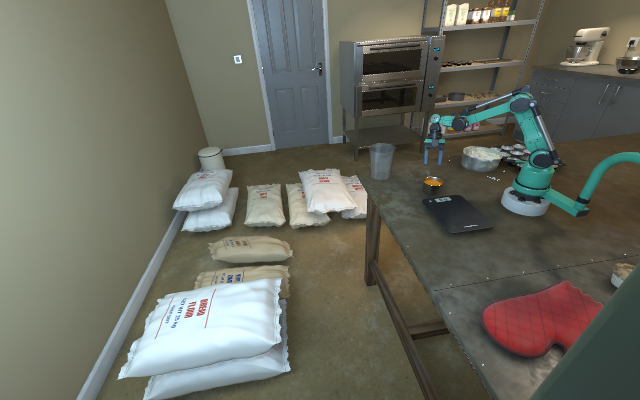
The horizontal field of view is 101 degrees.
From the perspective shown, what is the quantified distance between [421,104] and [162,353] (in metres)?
3.183

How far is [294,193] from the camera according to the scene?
248.4cm

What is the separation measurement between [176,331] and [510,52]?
4.840 m

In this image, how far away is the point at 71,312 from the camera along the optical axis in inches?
48.25

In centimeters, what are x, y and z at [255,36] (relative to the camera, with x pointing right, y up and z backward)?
(-75.4, 191.2, -311.0)

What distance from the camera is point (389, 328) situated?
4.851 feet

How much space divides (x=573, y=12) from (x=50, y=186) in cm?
517.2

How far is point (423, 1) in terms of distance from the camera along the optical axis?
318.9cm

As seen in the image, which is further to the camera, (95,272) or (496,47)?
(496,47)

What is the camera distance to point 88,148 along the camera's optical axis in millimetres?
1466

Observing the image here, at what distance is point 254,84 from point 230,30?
2.007 feet

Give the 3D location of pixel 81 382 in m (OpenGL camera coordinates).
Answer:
(-1.101, -0.843, -1.228)

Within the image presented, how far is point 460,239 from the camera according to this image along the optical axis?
89.0 cm

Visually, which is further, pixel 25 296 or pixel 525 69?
pixel 525 69

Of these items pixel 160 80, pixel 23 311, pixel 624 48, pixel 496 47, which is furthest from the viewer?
pixel 496 47

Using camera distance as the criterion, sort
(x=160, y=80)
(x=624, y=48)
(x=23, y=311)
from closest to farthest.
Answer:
(x=23, y=311) → (x=160, y=80) → (x=624, y=48)

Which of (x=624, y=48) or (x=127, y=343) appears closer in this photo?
(x=127, y=343)

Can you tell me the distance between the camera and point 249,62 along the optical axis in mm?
3250

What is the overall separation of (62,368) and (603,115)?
4332mm

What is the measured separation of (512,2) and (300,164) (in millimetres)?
3334

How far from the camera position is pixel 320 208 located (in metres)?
2.109

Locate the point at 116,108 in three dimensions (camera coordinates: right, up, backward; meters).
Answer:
(-1.347, 0.606, -1.760)

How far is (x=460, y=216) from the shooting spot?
0.965m
